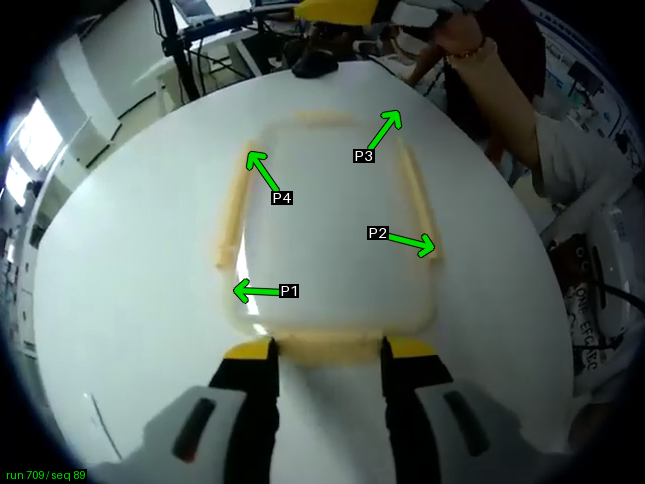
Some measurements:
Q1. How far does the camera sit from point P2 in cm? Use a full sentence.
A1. The range from the camera to point P2 is 14.4 cm.

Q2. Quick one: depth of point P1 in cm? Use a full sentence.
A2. The distance between the lens and point P1 is 13.4 cm.

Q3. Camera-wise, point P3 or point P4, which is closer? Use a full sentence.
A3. When point P3 and point P4 are compared by distance to the camera, the closer is point P4.

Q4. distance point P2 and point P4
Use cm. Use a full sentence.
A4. The distance from point P2 to point P4 is 18.1 cm.

